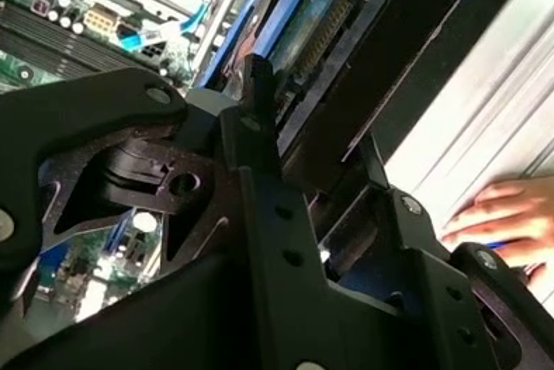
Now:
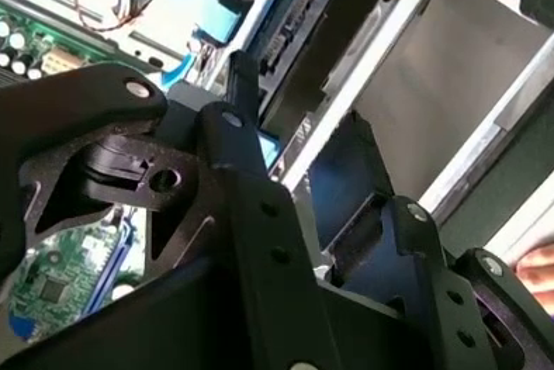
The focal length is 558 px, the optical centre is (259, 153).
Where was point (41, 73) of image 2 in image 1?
[83, 27]
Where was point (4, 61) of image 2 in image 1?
[54, 16]
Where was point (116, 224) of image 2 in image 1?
hidden
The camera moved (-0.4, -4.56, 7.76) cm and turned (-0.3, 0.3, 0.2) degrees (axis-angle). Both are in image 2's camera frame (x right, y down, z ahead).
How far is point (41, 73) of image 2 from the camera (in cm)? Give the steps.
Same point in image 1: (83, 27)
Lens distortion: small
Corrected for the turn = (83, 27) rotated by (0.3, -0.3, -0.2) degrees = (79, 24)
Shift in y = 24 − 73 = -49 px
Pixels from centre = 24 − 153 = -129 px
Depth = (focal length × move down − pixels from centre × move ahead) / shift = (558 × (-4.56) − (-129) × 7.76) / (-49) = (-2544.48 − (-1001.04)) / (-49) = -1543.44 / (-49) = 31.5 cm
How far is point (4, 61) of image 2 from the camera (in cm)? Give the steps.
Same point in image 1: (54, 16)
Lens distortion: small
Corrected for the turn = (54, 16) rotated by (0.3, -0.3, -0.2) degrees = (50, 13)
Shift in y = 13 − 61 = -48 px
Pixels from centre = 13 − 153 = -140 px
Depth = (focal length × move down − pixels from centre × move ahead) / shift = (558 × (-4.56) − (-140) × 7.76) / (-48) = (-2544.48 − (-1086.4)) / (-48) = -1458.08 / (-48) = 30.4 cm
